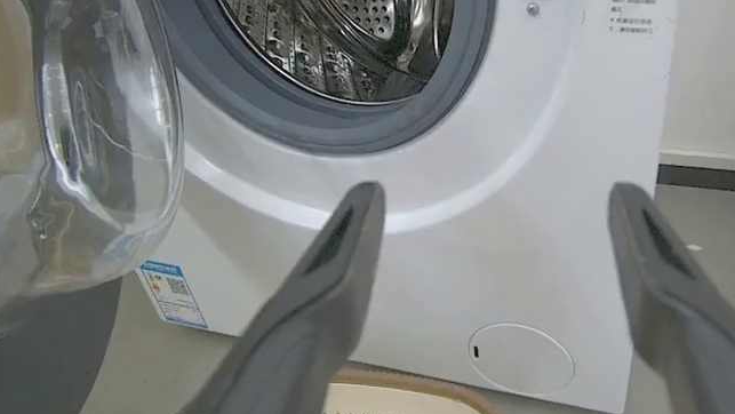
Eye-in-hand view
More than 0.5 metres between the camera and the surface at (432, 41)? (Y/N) Y
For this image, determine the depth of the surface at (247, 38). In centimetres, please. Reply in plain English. The z-distance from the camera to the surface at (247, 38) is 62.5 centimetres.
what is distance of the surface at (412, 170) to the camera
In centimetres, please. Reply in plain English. Relative to the camera, the surface at (412, 170) sits at a depth of 52.0 centimetres.
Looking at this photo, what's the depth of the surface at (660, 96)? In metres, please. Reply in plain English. Looking through the camera, the surface at (660, 96) is about 0.362 metres away.
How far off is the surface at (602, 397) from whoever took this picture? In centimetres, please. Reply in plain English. The surface at (602, 397) sits 56.5 centimetres from the camera.
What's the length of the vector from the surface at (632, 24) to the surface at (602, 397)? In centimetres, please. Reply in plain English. The surface at (602, 397) lies at a distance from the surface at (632, 24) of about 39.8 centimetres.
